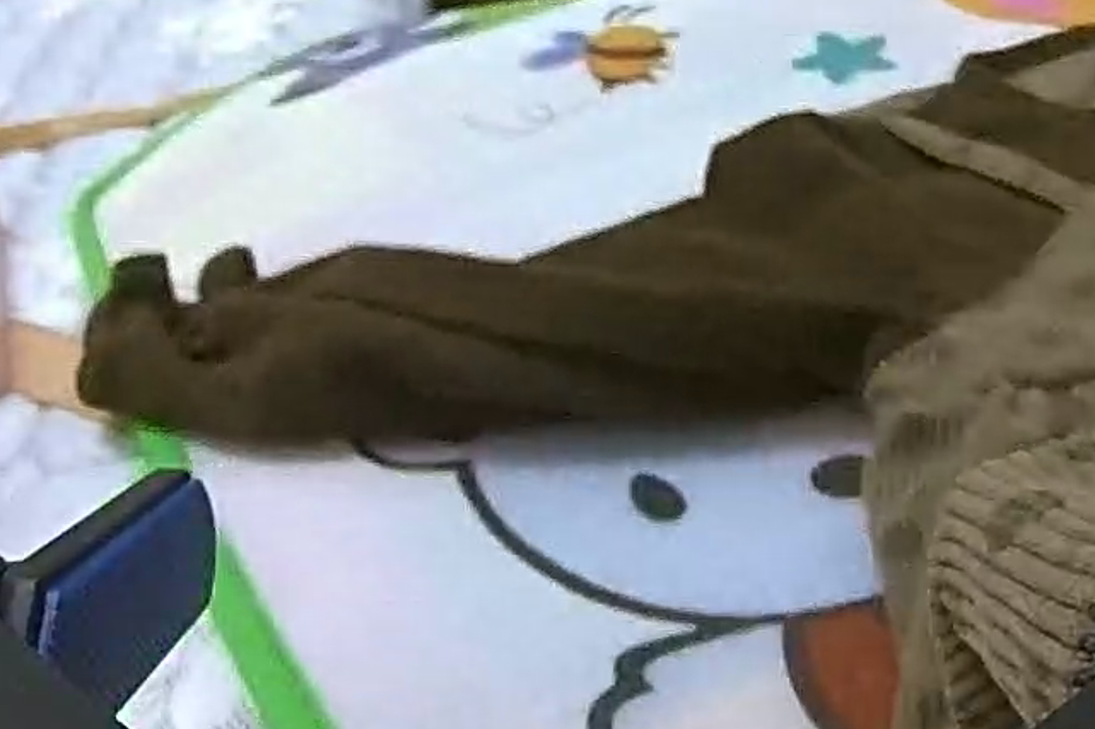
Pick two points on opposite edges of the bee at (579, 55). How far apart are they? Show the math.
True span ≈ 7.0 cm
Edges: (525, 66), (674, 36)
Span in pixels = √((674 − 525)² + (66 − 36)²) = 152 px
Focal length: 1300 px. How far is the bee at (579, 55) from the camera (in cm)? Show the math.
Depth = focal length × true span ÷ span in pixels = 1300 × 7.0 ÷ 152 = 59.9 cm
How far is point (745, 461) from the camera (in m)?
0.33
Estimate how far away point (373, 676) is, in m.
0.27
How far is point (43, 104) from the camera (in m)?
0.79
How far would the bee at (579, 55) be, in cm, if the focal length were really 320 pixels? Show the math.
Depth = focal length × true span ÷ span in pixels = 320 × 7.0 ÷ 152 = 14.7 cm
